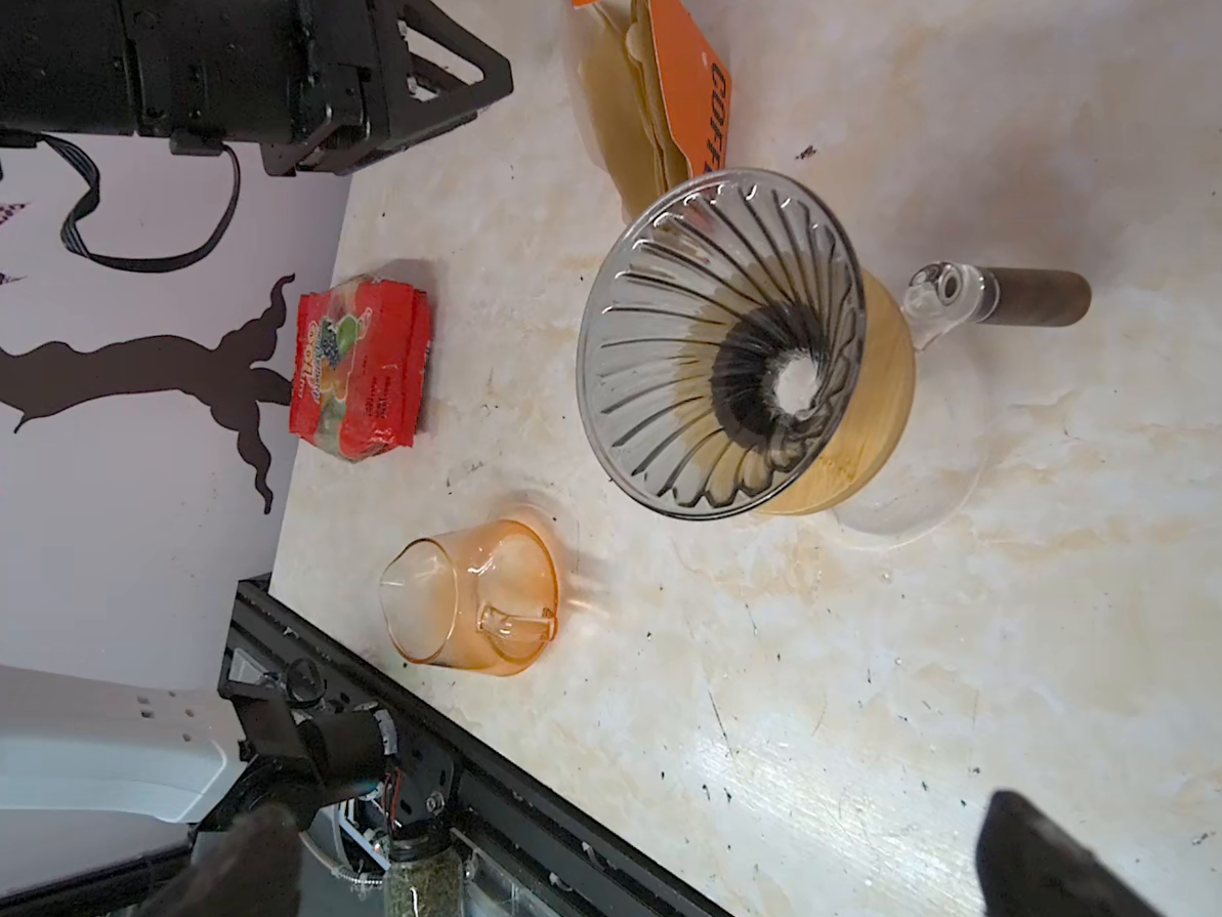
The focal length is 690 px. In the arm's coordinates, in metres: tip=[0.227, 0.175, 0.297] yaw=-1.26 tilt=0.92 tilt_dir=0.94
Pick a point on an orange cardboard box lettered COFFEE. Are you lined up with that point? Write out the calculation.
Orange cardboard box lettered COFFEE: at (646, 70)
Spot straight below the gripper: (1006, 680)
Error right in the picture ≈ -0.129 m
Error up in the picture ≈ 0.304 m
Picture right, in the arm's axes = (cos(yaw), sin(yaw)) = (cos(-1.26), sin(-1.26)) = (0.306, -0.952)
Picture up, in the arm's axes = (-sin(yaw), cos(yaw)) = (0.952, 0.306)
Move = error right * picture right + error up * picture up = -0.129 * (0.306, -0.952) + 0.304 * (0.952, 0.306) = (0.250, 0.216) m
Goal = tip + move = (0.227, 0.175) + (0.250, 0.216) = (0.477, 0.391) m
Length of the move = sqrt(0.250^2 + 0.216^2) = 0.330 m
Lined up (within 0.02 m)? 0.330 >= 0.02, so no
